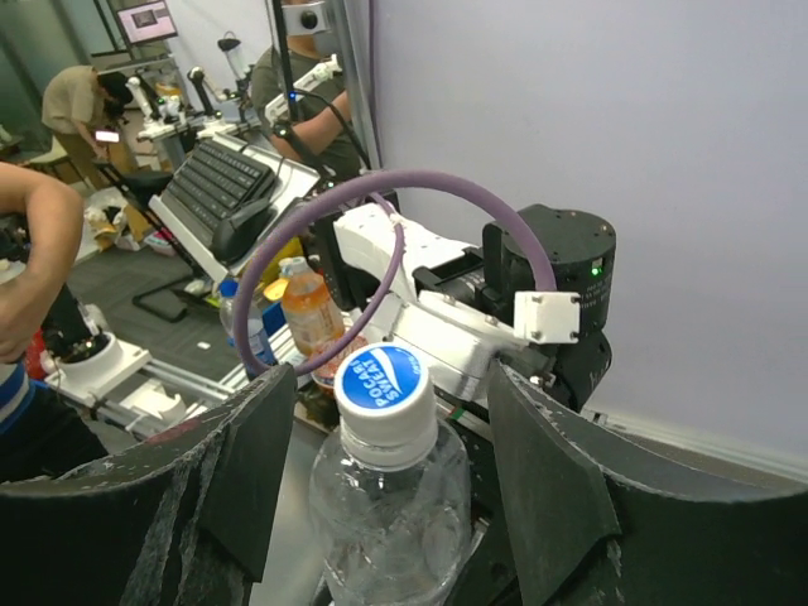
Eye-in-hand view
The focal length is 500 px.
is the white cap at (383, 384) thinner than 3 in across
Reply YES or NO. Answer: YES
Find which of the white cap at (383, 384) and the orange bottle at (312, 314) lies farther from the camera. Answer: The orange bottle
